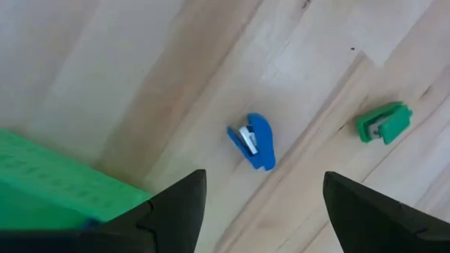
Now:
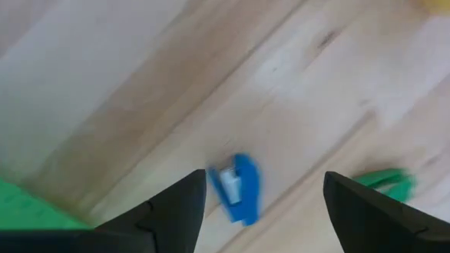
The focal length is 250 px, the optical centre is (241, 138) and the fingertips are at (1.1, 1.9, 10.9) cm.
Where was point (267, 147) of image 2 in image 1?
[273, 103]
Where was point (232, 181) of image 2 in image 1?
[248, 135]
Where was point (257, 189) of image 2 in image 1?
[271, 140]
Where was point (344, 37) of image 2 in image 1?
out of view
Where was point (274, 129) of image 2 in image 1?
[276, 87]
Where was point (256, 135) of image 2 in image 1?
[261, 95]
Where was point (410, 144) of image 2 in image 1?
[405, 79]
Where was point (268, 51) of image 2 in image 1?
[258, 24]
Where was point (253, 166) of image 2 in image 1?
[263, 122]
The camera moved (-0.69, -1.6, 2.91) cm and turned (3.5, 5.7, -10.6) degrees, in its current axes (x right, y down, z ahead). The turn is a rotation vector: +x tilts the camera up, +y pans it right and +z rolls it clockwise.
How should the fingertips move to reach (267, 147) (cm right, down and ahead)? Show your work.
Match in image 1: (273, 103)
Lens distortion: small
With the camera's turn undone = (273, 103) rotated by (-3.5, -5.7, 10.6) degrees = (252, 123)
Parallax in y = 123 - 147 = -24 px
Pixels from centre = 123 - 138 = -15 px
Depth = (focal length · move down - pixels from centre · move ahead) / parallax = (250 · (-1.6) - (-15) · 2.91) / (-24) = (-400 - (-43.65)) / (-24) = -356.35 / (-24) = 14.8 cm
Right of the camera = (x - centre x) · depth / focal length = (267 - 241) · 14.8 / 250 = 1.5 cm
Down from the camera = (y - centre y) · depth / focal length = (147 - 138) · 14.8 / 250 = 0.5 cm
From the fingertips = (right, down, depth) - fingertips = (1.5, 0.5, 14.8) - (1.1, 1.9, 10.9) = (0.4, -1.4, 3.9) cm
Would closing now pinch that exact spot? no
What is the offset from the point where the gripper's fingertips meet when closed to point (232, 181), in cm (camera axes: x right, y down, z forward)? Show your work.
Match in image 1: (248, 135)
Lens distortion: small
With the camera's turn undone = (248, 135) rotated by (-3.5, -5.7, 10.6) degrees = (222, 149)
Parallax in y = 149 - 181 = -32 px
Pixels from centre = 149 - 138 = 11 px
Depth = (focal length · move down - pixels from centre · move ahead) / parallax = (250 · (-1.6) - 11 · 2.91) / (-32) = (-400 - 32.01) / (-32) = -432.01 / (-32) = 13.5 cm
Right of the camera = (x - centre x) · depth / focal length = (232 - 241) · 13.5 / 250 = -0.5 cm
Down from the camera = (y - centre y) · depth / focal length = (181 - 138) · 13.5 / 250 = 2.3 cm
From the fingertips = (right, down, depth) - fingertips = (-0.5, 2.3, 13.5) - (1.1, 1.9, 10.9) = (-1.6, 0.4, 2.6) cm
Would closing now pinch that exact spot? no
